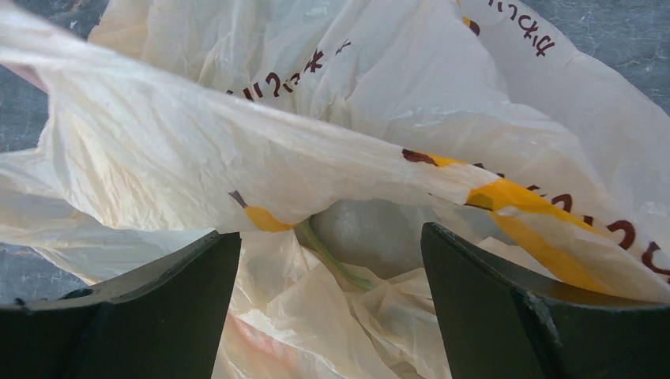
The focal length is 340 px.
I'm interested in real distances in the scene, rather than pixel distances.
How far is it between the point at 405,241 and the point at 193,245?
0.473ft

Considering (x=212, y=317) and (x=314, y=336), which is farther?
(x=314, y=336)

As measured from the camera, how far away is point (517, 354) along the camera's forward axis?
7.3 cm

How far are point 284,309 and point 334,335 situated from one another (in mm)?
31

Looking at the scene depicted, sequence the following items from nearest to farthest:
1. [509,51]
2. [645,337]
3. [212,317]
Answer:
[645,337]
[212,317]
[509,51]

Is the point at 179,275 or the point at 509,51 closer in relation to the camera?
the point at 179,275

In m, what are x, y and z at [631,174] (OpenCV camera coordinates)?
(0.164, -0.009, 0.186)

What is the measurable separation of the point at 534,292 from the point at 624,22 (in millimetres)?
216

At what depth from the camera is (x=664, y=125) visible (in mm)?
185

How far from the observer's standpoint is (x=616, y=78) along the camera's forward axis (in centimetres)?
19.3

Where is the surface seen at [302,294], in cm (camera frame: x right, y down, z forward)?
(-1.7, 5.8, 19.0)

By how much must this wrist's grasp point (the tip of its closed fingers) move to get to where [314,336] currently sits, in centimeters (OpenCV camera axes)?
(-0.9, 6.1, 3.3)

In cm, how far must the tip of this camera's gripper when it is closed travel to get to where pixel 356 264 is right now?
8.8

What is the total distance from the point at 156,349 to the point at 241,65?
23.5 centimetres

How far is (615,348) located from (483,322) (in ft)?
0.129

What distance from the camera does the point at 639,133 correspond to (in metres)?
0.189

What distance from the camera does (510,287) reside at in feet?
0.256

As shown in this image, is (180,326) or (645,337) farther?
(180,326)

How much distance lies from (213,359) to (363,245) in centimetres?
13.0

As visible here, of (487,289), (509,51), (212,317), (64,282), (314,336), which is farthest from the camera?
(64,282)

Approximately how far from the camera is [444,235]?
12.3 cm

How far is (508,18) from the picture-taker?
0.213 meters

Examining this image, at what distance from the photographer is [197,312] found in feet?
0.336

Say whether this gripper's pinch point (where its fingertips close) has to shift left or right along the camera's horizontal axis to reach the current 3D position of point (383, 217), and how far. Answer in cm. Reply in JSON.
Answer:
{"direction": "right", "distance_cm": 3.4}

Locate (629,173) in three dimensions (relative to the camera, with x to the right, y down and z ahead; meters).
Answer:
(0.163, -0.010, 0.186)

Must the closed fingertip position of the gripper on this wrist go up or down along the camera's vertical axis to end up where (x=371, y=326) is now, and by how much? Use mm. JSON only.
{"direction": "down", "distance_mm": 61}

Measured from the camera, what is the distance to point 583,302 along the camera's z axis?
0.206 ft
